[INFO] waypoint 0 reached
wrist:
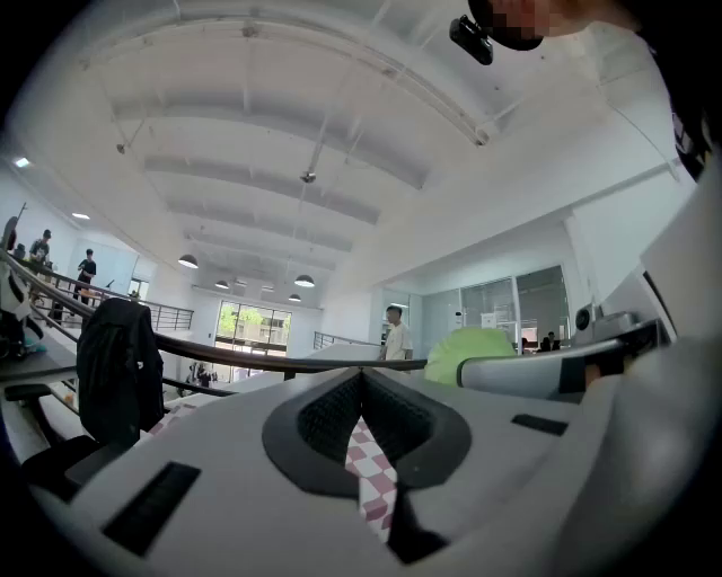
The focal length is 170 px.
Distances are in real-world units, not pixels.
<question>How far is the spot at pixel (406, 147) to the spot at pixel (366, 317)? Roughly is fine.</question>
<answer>3.4 m.</answer>
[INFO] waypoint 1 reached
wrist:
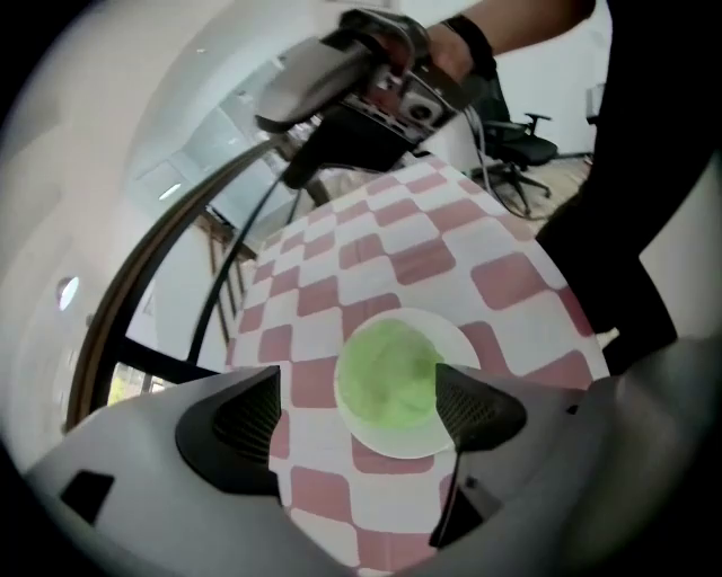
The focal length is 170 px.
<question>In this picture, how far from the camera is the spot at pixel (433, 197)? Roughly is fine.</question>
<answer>0.3 m.</answer>
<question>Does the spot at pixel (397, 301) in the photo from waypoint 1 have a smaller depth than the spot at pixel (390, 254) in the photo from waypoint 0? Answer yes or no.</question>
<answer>Yes.</answer>
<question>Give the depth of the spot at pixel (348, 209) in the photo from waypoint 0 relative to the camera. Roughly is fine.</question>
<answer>3.5 m.</answer>
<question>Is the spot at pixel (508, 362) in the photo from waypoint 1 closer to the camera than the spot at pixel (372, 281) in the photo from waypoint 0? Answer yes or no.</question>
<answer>Yes.</answer>
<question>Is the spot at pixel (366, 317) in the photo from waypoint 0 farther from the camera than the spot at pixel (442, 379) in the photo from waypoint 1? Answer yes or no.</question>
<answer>Yes.</answer>
